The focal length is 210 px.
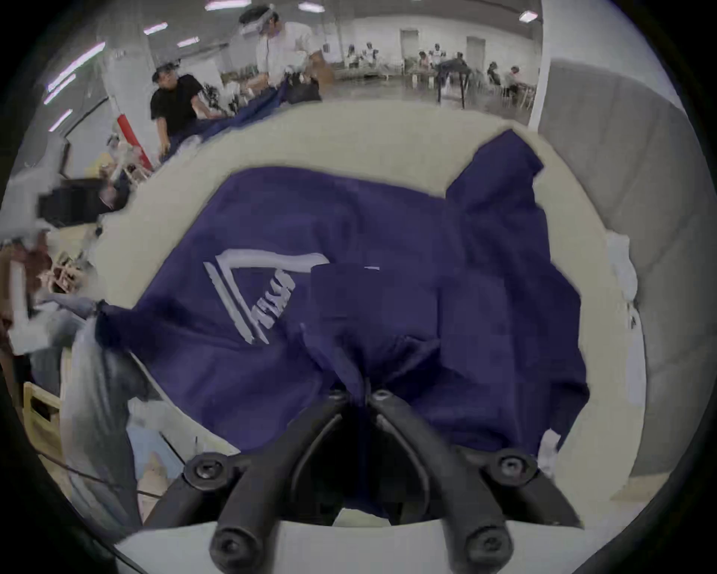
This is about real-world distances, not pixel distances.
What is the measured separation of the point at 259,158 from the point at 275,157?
5.4cm

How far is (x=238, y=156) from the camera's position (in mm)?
464

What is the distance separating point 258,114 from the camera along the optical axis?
77.5cm

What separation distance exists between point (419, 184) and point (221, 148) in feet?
2.488

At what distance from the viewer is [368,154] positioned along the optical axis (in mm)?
358

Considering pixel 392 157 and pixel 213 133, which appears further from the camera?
pixel 213 133

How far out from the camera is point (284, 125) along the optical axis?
56.6 centimetres

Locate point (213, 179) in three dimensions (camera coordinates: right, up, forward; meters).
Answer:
(-0.362, 0.269, 0.405)

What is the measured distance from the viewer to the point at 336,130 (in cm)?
45.5

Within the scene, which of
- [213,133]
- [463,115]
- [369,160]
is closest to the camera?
[369,160]

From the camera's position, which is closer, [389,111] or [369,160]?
[369,160]

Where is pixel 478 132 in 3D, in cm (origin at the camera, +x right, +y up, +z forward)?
(33.2, 43.0, 42.5)

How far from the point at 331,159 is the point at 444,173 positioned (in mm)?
211

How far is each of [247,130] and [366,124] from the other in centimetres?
56.4

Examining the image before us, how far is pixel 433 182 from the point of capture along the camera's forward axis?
0.293 m

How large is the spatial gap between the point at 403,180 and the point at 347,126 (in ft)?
1.102

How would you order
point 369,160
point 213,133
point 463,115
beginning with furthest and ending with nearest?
point 213,133
point 463,115
point 369,160

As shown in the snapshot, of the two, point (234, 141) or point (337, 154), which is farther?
point (234, 141)

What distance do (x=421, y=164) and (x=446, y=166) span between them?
0.046m

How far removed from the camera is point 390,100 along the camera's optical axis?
66.7 centimetres

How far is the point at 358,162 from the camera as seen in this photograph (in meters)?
0.342

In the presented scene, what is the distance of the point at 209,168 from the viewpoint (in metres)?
0.464

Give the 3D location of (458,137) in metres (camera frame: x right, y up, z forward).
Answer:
(0.243, 0.367, 0.398)
